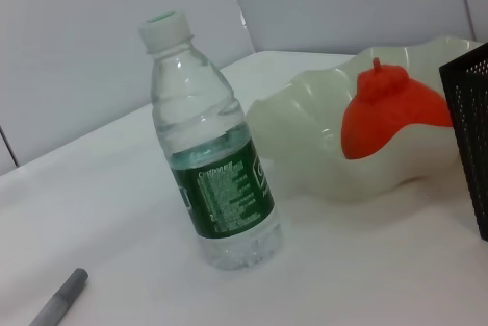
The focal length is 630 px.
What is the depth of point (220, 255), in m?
0.43
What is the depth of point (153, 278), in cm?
45.7
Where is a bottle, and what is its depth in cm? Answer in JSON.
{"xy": [203, 135], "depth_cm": 39.8}
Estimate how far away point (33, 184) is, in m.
0.76
